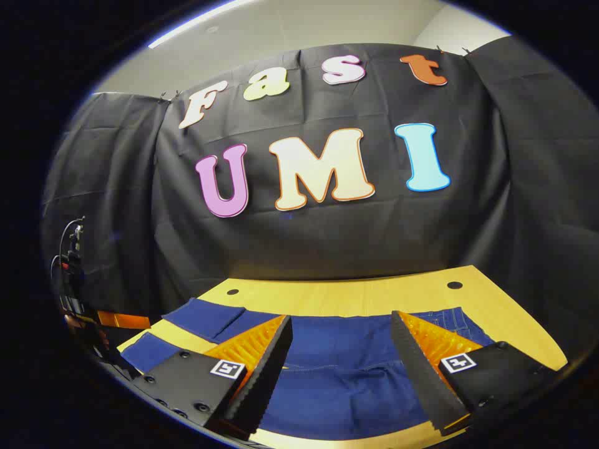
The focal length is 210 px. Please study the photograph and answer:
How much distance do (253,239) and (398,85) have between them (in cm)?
98.7

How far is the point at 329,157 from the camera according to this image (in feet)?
2.297

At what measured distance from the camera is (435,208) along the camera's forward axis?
61.5 cm

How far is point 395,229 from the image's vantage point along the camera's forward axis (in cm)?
67.3

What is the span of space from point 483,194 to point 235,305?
3.664 ft

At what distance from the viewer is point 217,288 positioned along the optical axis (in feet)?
2.849

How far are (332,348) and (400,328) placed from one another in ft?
1.177

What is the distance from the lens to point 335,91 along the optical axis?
668mm

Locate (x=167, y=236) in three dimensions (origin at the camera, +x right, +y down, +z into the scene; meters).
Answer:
(-0.785, 0.066, 0.987)

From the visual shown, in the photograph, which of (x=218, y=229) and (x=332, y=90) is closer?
(x=332, y=90)

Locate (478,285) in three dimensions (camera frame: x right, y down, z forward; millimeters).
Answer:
(574, 232, 429)

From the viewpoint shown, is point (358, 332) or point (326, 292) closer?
point (358, 332)

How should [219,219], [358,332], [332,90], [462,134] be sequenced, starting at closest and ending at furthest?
[358,332], [462,134], [332,90], [219,219]

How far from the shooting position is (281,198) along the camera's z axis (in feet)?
2.512

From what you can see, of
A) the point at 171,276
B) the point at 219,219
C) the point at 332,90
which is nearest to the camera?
the point at 332,90

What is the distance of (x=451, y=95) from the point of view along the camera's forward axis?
49.8 centimetres

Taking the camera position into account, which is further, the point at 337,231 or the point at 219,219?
the point at 219,219

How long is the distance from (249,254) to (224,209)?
252 millimetres

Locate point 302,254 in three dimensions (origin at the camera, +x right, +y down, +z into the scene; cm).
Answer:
(1.2, 13.8, 80.3)

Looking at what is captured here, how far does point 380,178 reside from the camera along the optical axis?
2.164ft

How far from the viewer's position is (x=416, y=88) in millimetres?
549

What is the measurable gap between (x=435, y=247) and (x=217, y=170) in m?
0.989

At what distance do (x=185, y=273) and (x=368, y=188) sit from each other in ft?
3.563
